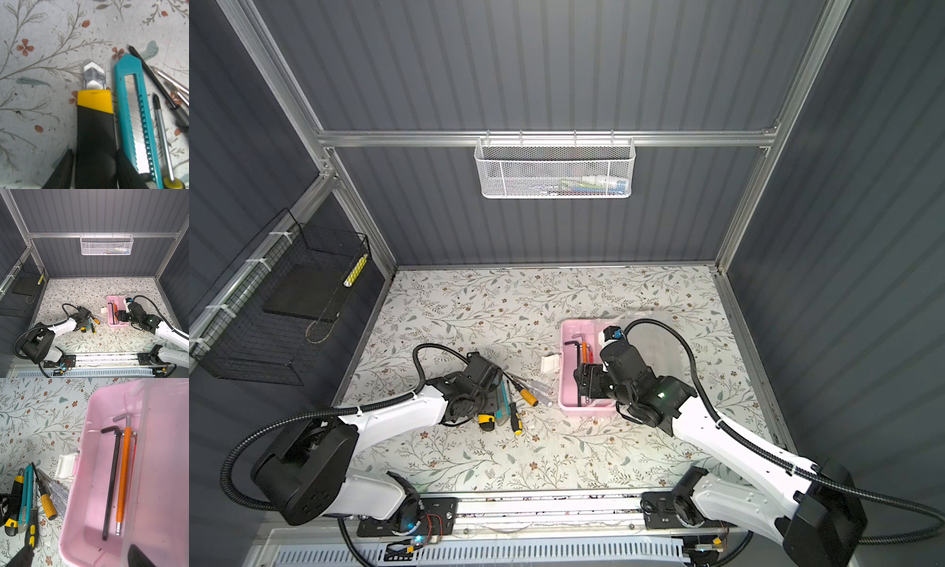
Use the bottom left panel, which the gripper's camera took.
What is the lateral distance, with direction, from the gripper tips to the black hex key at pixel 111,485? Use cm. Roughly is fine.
6 cm to the right.

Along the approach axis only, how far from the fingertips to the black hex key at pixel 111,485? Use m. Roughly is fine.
Approximately 0.15 m.

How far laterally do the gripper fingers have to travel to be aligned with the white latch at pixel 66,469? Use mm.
25 mm to the left.

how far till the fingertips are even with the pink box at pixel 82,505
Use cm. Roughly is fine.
Approximately 13 cm.

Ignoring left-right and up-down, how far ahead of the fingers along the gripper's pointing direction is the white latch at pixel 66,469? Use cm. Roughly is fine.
Approximately 17 cm.

